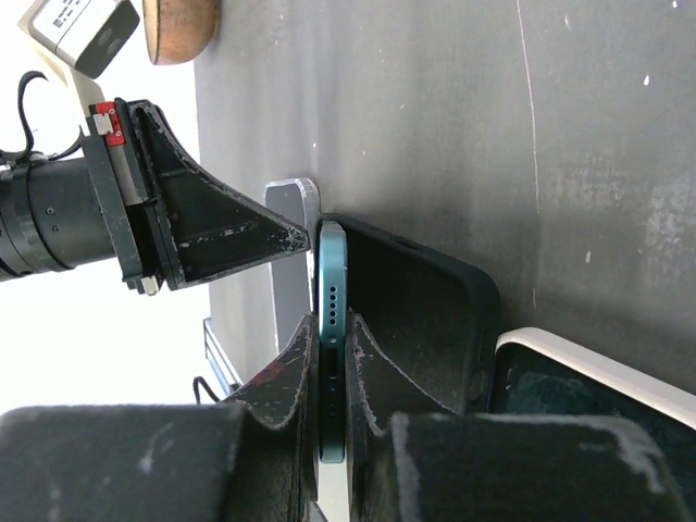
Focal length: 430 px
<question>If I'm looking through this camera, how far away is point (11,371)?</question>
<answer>I'd say 621 mm.</answer>
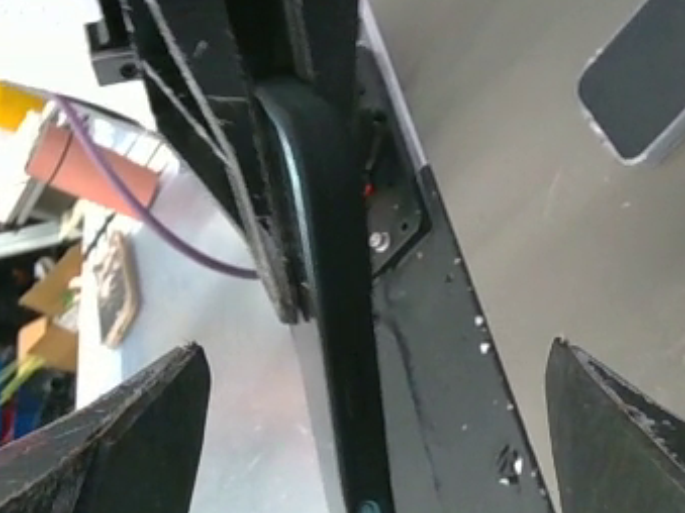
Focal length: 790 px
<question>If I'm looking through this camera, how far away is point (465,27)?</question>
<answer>I'd say 523 mm.</answer>
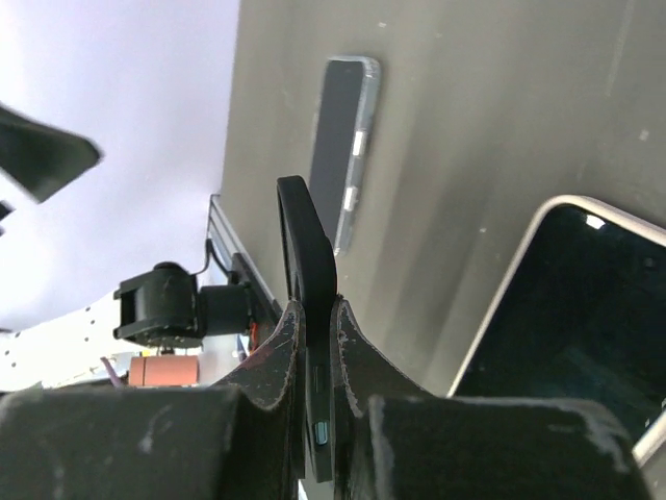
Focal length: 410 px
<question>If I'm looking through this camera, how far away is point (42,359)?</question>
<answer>I'd say 457 mm.</answer>
